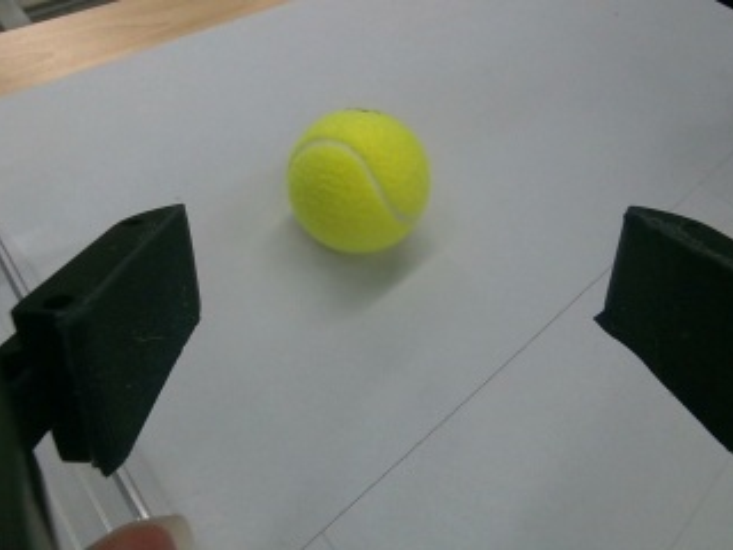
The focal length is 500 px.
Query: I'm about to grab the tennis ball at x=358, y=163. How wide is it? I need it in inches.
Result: Around 2.4 inches across.
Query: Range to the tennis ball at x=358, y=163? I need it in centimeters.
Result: Estimated at 20.5 centimeters.
